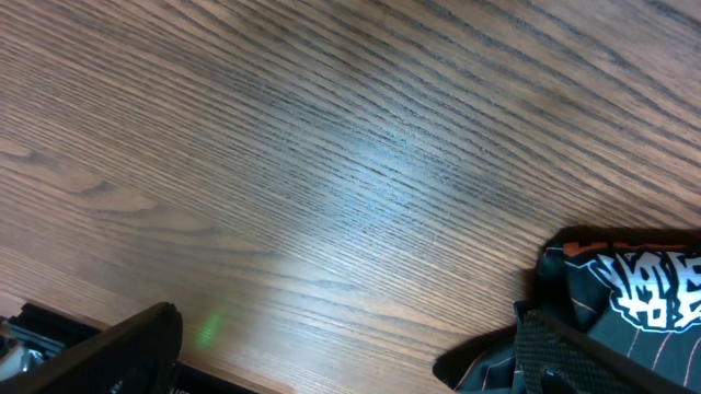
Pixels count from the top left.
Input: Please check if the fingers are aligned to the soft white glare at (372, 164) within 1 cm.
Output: No.
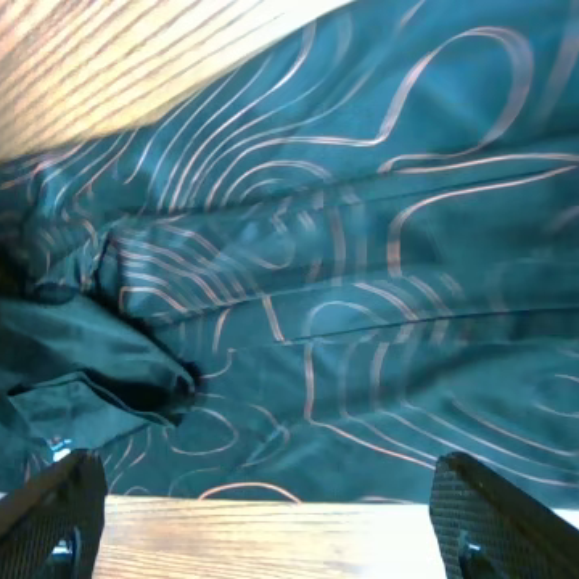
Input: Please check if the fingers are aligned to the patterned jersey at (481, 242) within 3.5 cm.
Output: No.
